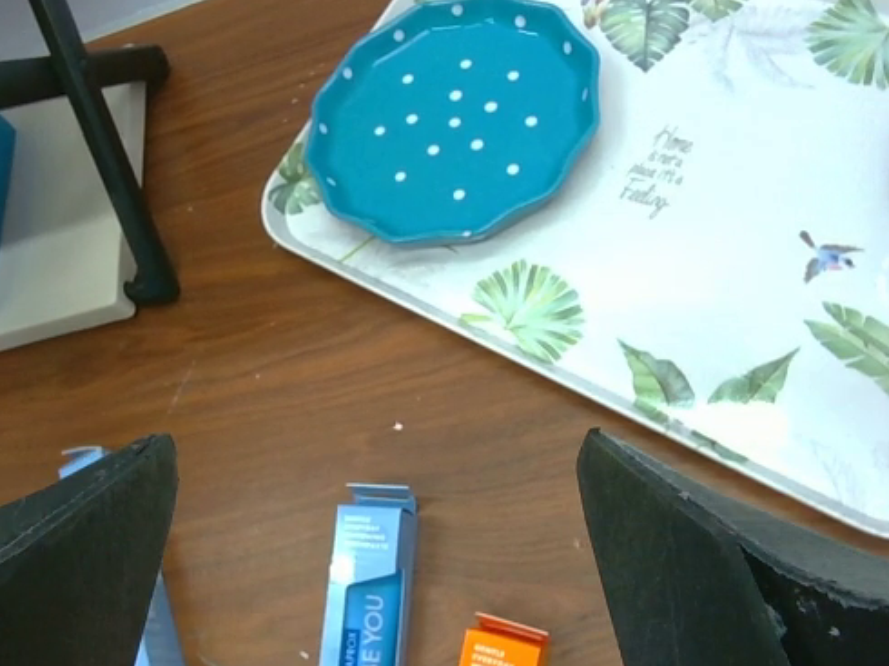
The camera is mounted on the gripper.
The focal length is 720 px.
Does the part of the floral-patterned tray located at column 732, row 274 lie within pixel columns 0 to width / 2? No.
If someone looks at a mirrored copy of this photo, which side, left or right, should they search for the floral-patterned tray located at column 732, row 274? Left.
